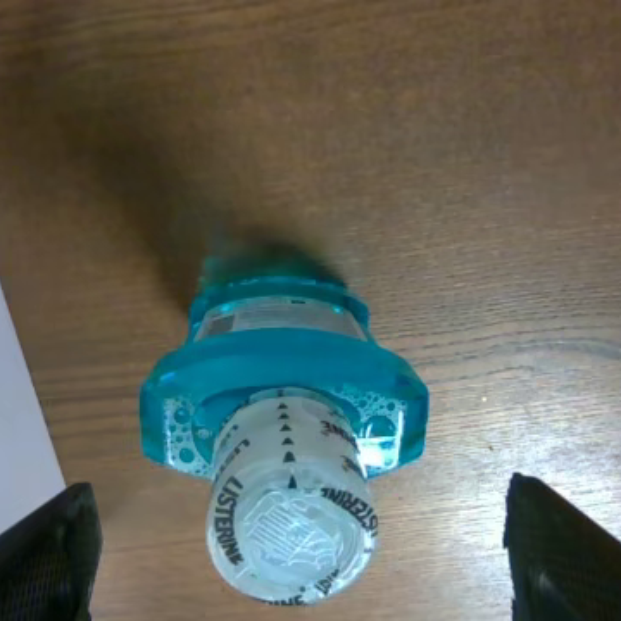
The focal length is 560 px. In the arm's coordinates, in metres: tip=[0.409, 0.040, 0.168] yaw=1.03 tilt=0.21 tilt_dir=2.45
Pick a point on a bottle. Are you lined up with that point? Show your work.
Bottle: at (282, 404)
Going straight down, the gripper lands at: (281, 507)
Offset right in the image ~ 0.001 m
Offset up in the image ~ 0.010 m
Image right, in the arm's axes = (cos(yaw), sin(yaw)) = (cos(1.03), sin(1.03)) = (0.515, 0.857)
Image up, in the arm's axes = (-sin(yaw), cos(yaw)) = (-0.857, 0.515)
Move = offset right * image right + offset up * image up = 0.001 * (0.515, 0.857) + 0.010 * (-0.857, 0.515) = (-0.008, 0.006) m
Target = tip + move = (0.409, 0.040) + (-0.008, 0.006) = (0.401, 0.046) m
Length of the move = sqrt((-0.008)**2 + 0.006**2) = 0.010 m
Lined up (within 0.02 m)? 0.010 < 0.02, so yes
